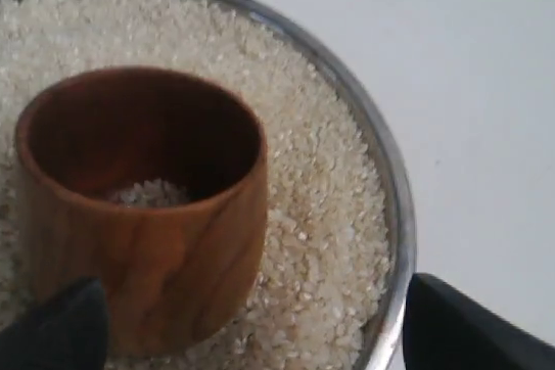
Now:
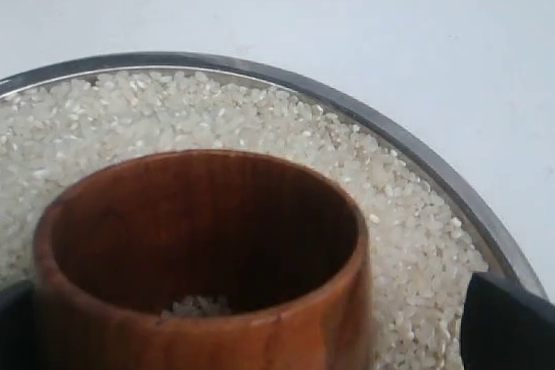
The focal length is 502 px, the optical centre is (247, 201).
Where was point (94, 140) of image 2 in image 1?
[33, 35]
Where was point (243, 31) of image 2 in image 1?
out of view
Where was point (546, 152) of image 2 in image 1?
[384, 16]
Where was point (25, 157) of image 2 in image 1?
out of view
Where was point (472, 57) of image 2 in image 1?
out of view
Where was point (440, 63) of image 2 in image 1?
out of view
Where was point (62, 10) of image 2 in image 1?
out of view
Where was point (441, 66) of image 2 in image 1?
out of view
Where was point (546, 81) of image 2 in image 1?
out of view
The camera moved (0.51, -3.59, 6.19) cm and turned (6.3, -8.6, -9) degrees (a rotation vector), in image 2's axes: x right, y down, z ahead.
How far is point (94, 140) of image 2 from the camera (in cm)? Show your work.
In image 1: (33, 35)
Lens distortion: small
Without the rotation = (33, 35) rotated by (-6.3, 8.6, 9) degrees = (144, 77)
Parallax in y = 77 - 140 = -63 px
Pixels from centre = 77 - 201 = -124 px
Depth = (focal length * move down - pixels from centre * move ahead) / parallax = (502 * (-3.59) - (-124) * 6.19) / (-63) = (-1802.18 - (-767.56)) / (-63) = -1034.62 / (-63) = 16.4 cm
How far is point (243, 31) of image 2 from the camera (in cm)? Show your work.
In image 1: out of view, so can't triangulate
Depth by eye ≈ 25.0 cm
